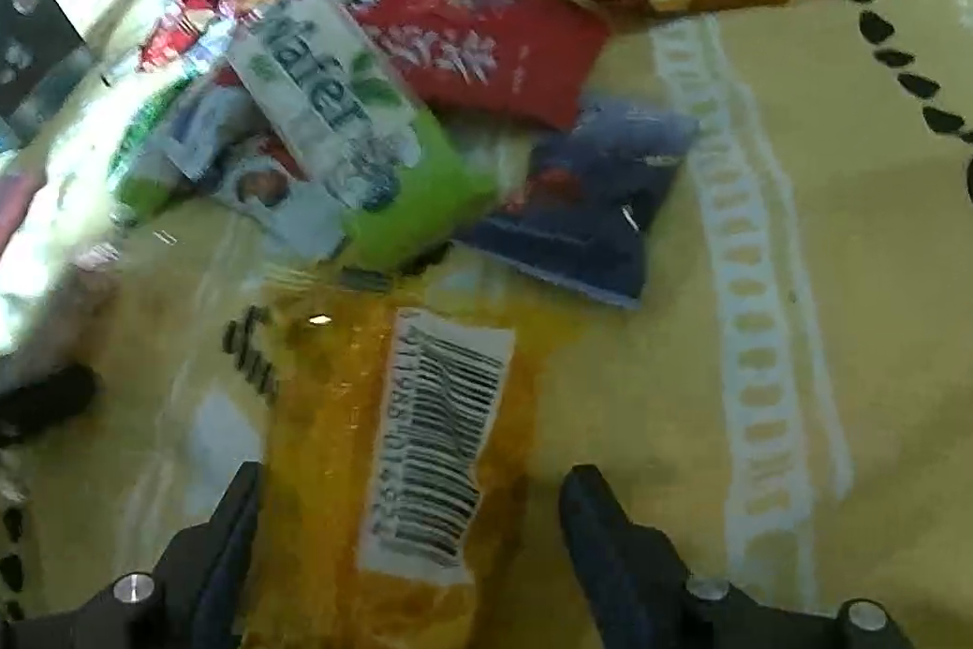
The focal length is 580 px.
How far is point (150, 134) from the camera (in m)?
0.218
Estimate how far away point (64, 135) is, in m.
0.310
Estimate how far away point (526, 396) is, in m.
0.123
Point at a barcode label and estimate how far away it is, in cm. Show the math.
Location: (422, 445)
Opposite edges: (411, 581), (455, 323)
Size in the image = √((455 − 411)² + (581 − 323)²) = 262 px
Actual size ≈ 5.2 cm
Depth = focal length × actual size ÷ size in the image = 580 × 5.2 ÷ 262 = 11.5 cm
